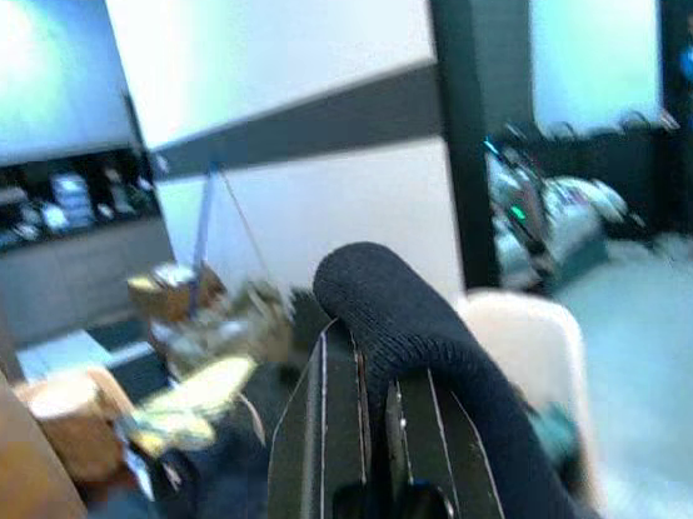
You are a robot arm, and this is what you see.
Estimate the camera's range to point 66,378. Close to 930 mm.
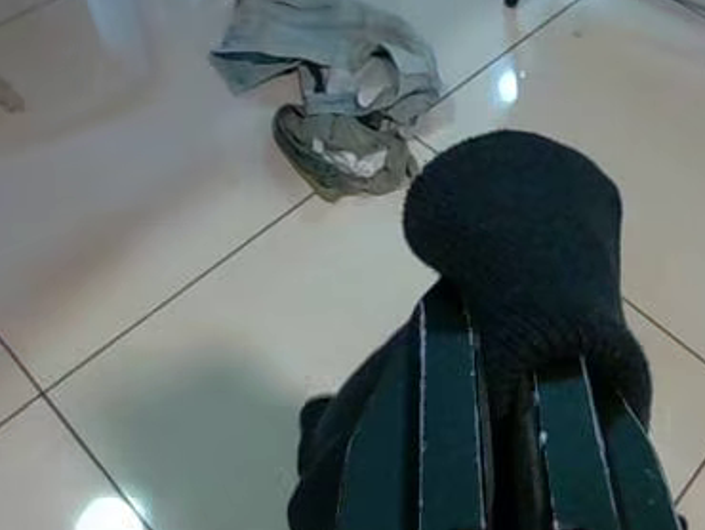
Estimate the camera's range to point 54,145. Close to 1086 mm.
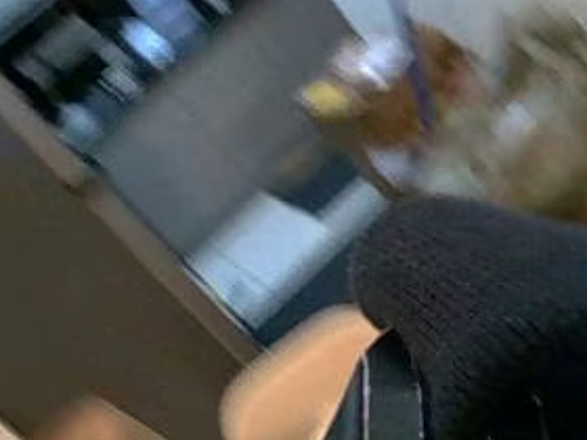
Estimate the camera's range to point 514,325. Close to 77 mm.
